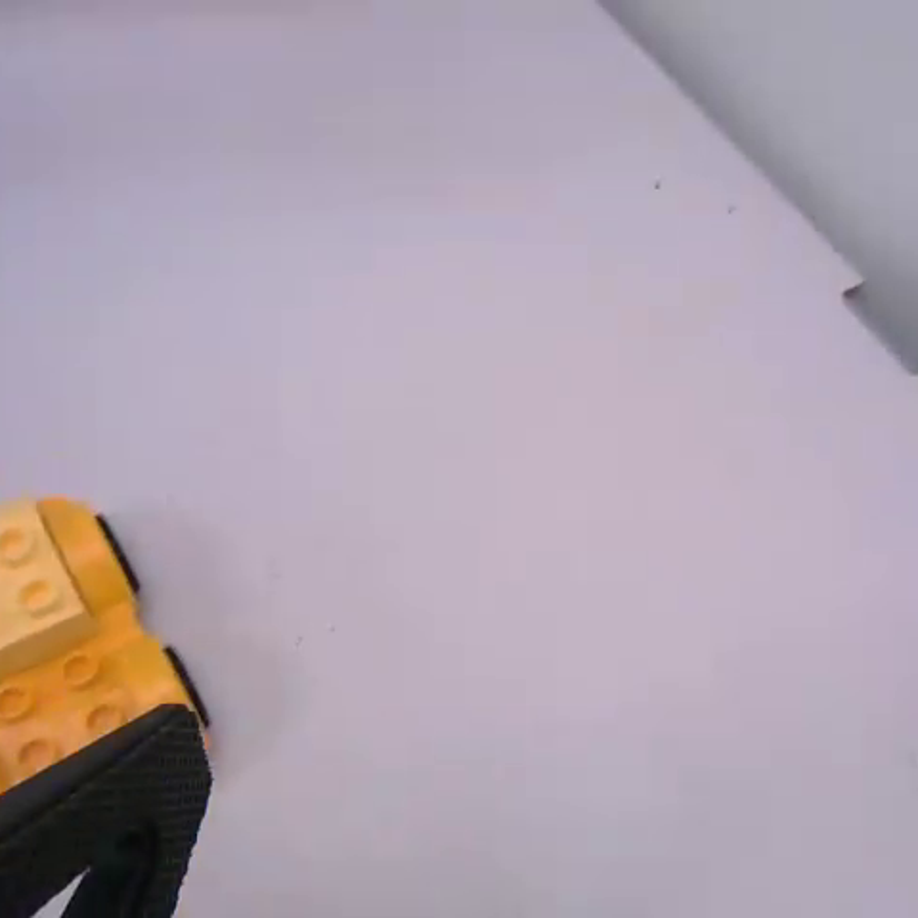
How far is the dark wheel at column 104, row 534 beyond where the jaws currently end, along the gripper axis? 0.12 m
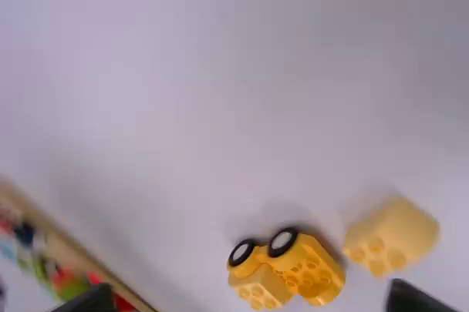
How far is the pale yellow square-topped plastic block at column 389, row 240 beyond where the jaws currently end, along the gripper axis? 0.08 m
